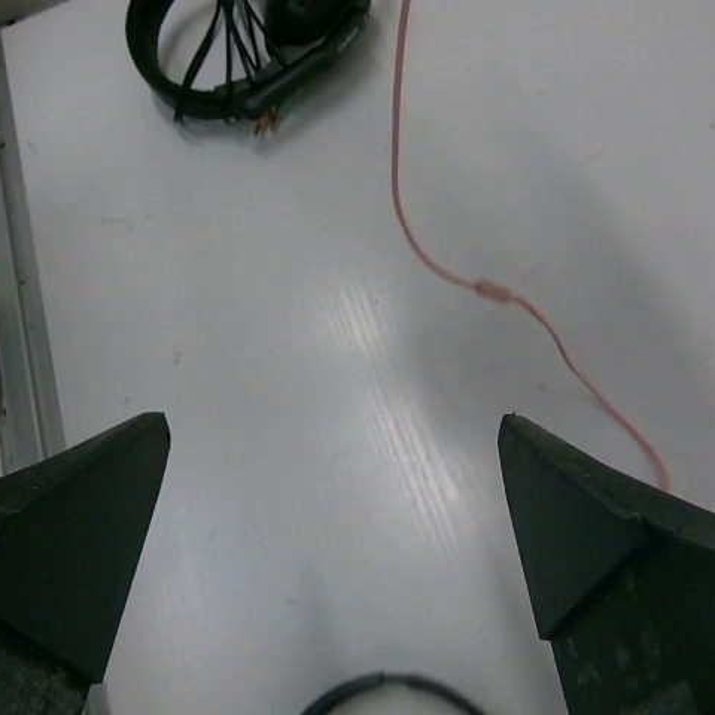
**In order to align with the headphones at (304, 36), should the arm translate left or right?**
left

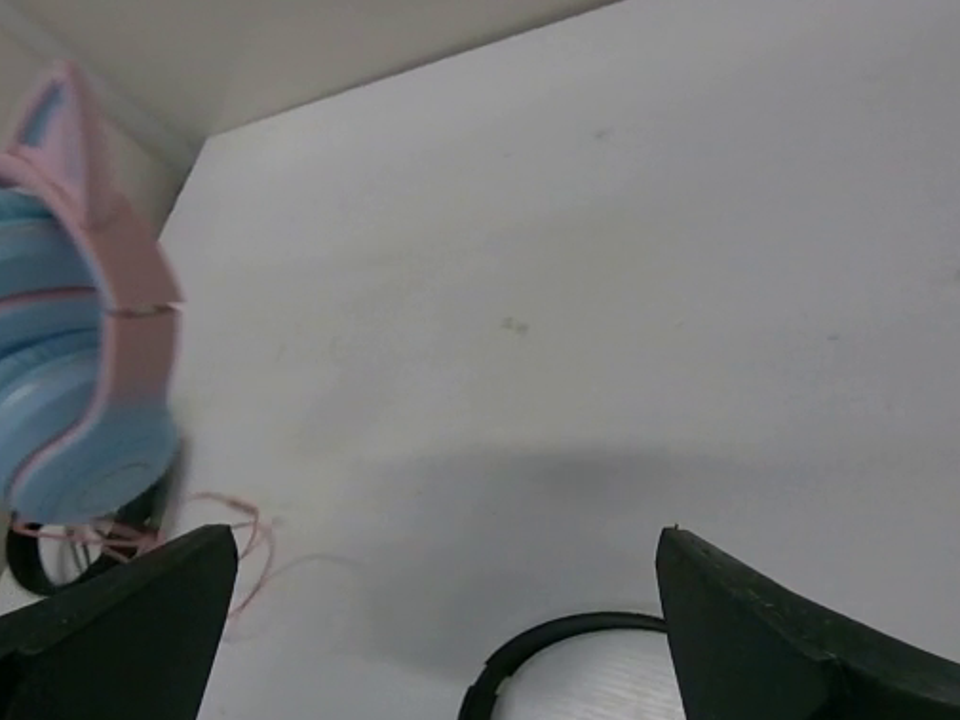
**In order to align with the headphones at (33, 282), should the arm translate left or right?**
left

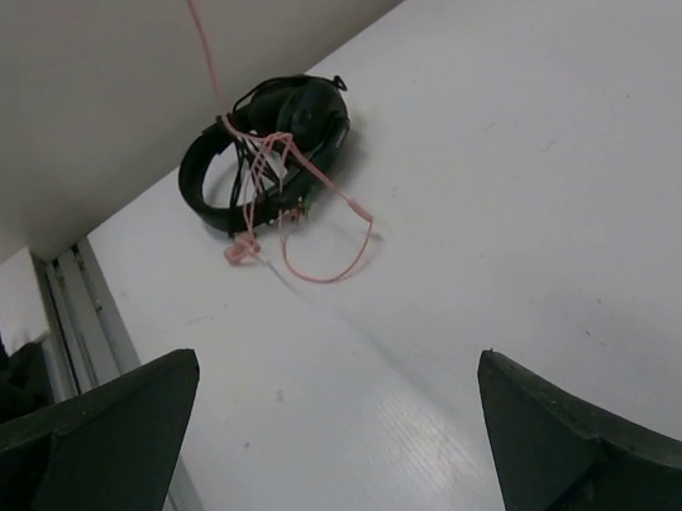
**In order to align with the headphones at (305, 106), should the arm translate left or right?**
left

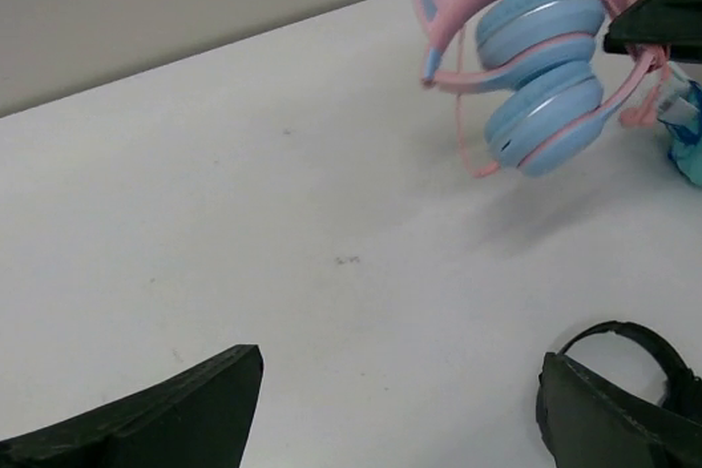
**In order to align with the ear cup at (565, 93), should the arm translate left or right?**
right

